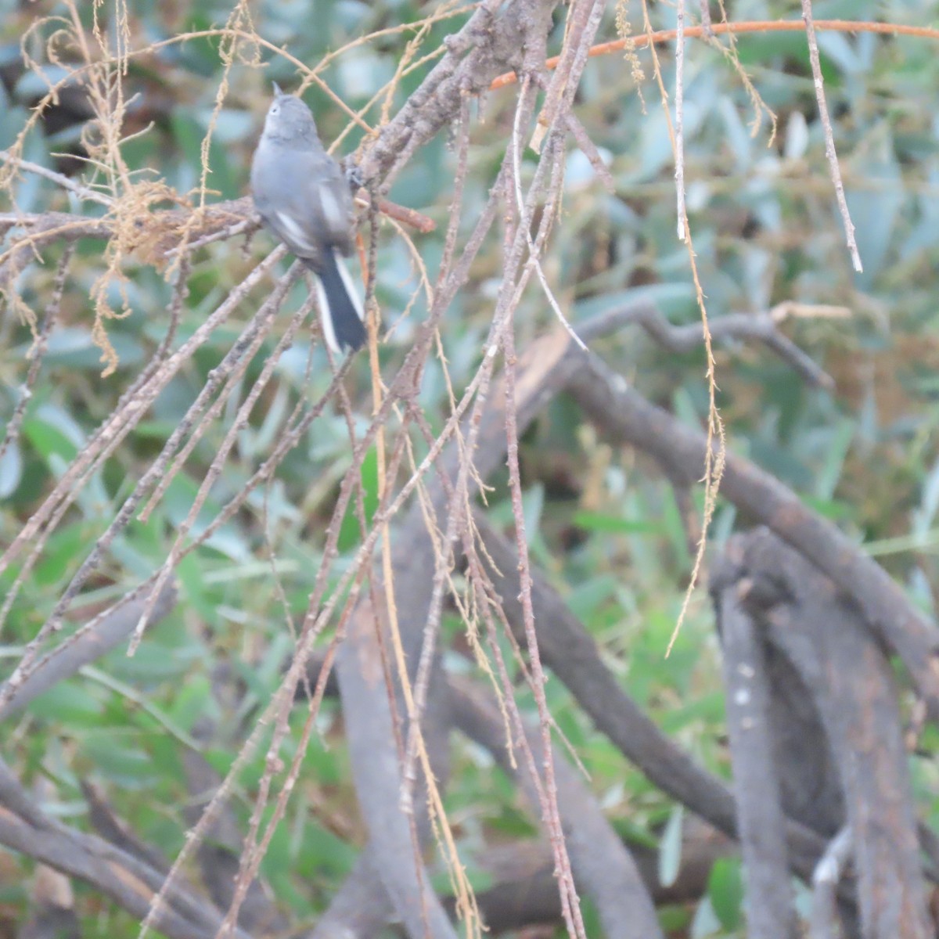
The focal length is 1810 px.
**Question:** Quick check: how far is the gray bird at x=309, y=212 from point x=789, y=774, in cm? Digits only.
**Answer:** 43.5

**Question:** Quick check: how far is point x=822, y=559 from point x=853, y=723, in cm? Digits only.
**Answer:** 7.6

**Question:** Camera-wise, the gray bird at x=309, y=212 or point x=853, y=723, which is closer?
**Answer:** gray bird at x=309, y=212

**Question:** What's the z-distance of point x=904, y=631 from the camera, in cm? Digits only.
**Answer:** 79.4

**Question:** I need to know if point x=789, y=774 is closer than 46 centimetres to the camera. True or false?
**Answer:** false

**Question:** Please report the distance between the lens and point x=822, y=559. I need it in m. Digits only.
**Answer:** 0.818

